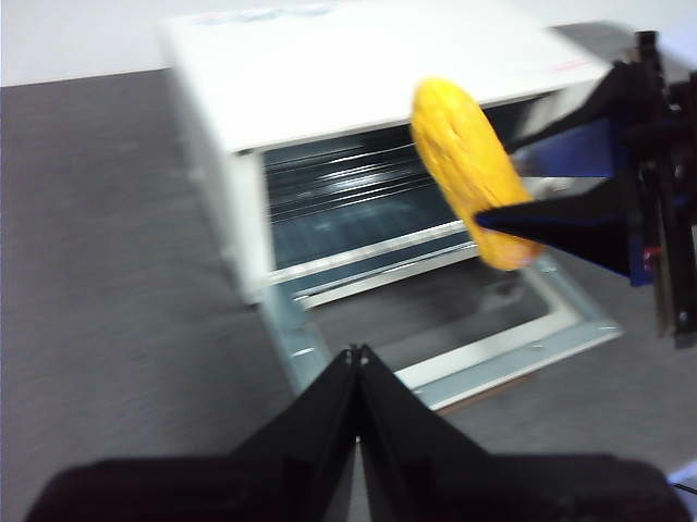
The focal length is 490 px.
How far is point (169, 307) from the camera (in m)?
0.482
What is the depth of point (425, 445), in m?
0.081
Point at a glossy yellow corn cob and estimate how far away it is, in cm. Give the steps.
Location: (463, 154)
Opposite edges: (421, 84), (528, 263)
Apparent span = √((528 − 421)² + (263 − 84)²) = 209 px
Real span ≈ 12.6 cm
Depth = focal length × real span / apparent span = 490 × 12.6 / 209 = 29.5 cm
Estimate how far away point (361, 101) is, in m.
0.373
